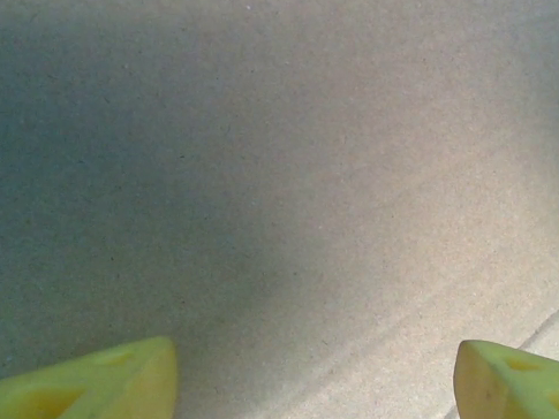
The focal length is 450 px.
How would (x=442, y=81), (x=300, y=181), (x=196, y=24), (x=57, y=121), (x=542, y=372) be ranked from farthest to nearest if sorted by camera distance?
(x=442, y=81), (x=300, y=181), (x=196, y=24), (x=57, y=121), (x=542, y=372)

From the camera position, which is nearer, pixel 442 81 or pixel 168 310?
pixel 168 310

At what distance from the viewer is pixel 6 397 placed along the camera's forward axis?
70 mm

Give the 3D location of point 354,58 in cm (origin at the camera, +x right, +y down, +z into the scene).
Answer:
(3.0, -6.1, 17.8)

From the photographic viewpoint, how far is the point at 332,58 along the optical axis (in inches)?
6.76

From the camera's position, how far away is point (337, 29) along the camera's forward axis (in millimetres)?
173

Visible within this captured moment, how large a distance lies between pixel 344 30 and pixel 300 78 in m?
0.032

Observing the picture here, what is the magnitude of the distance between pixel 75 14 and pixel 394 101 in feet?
0.409

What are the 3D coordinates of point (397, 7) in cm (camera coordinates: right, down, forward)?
(5.2, -8.9, 19.2)

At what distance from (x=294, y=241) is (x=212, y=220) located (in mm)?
33

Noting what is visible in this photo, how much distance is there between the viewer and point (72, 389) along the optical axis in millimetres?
74

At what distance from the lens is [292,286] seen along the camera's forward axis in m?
0.161

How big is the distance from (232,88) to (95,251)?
6.6cm

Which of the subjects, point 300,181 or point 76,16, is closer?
point 76,16

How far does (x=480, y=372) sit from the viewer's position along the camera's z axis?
0.079 metres

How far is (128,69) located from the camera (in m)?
0.130

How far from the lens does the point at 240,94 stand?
0.150 meters

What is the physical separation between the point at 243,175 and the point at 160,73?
41 millimetres

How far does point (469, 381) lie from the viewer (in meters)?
0.084

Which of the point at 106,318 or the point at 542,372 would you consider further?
the point at 106,318

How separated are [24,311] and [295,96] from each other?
4.20 inches

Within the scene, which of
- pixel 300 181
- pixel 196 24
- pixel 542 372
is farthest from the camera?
pixel 300 181

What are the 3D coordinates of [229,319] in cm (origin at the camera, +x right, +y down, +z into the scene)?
(-1.6, 3.5, 14.7)
